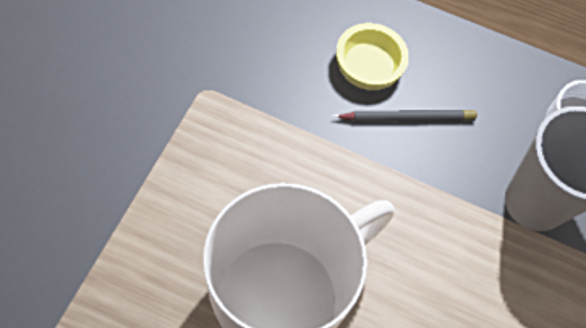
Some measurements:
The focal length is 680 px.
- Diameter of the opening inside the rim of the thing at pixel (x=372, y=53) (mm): 45
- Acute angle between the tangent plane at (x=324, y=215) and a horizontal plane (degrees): 89
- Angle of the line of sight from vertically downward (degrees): 27
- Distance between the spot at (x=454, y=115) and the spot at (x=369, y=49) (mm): 85
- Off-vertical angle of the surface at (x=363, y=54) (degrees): 89
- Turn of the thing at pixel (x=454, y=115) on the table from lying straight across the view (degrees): 4
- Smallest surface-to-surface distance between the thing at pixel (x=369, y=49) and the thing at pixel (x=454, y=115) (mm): 17
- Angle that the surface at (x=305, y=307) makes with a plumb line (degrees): 90
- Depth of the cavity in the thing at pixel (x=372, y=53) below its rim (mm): 14
